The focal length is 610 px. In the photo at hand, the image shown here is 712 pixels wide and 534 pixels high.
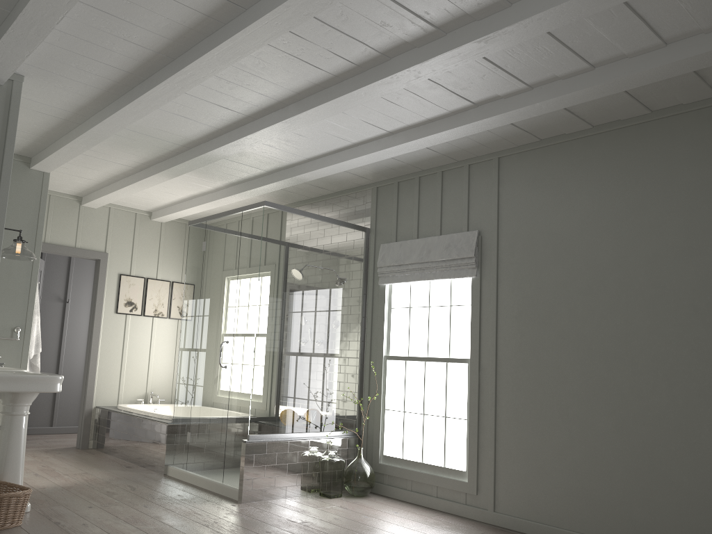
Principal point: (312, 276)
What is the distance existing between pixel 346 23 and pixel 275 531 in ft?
9.98

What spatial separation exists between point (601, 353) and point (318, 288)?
2.30 metres

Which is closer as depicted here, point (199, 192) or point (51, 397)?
point (199, 192)

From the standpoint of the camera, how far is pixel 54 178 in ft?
20.4

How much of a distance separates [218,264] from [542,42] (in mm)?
3207

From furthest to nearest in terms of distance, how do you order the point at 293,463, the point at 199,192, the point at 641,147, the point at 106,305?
the point at 106,305, the point at 199,192, the point at 293,463, the point at 641,147

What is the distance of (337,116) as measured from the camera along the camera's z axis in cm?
427

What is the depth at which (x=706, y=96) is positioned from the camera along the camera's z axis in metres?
3.68

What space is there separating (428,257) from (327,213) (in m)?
1.47

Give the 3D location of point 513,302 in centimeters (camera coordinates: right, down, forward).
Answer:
(147, 19, 452)

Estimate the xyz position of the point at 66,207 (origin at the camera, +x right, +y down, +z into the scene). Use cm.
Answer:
(-273, -77, 682)

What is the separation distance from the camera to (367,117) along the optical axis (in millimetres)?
4261

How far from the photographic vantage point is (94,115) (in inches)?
176

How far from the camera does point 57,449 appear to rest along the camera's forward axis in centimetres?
663

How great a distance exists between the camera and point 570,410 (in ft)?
13.4

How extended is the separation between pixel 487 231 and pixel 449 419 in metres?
1.50

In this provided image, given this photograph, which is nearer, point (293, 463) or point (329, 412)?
point (293, 463)

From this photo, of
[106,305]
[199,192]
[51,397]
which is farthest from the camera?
[51,397]

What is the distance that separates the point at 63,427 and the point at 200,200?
3.62 meters

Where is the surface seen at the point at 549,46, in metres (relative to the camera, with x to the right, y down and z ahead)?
(1.24, -1.20, 3.21)

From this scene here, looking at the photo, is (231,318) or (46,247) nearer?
(231,318)

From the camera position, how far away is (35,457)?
6094mm

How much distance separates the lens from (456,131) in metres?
4.17
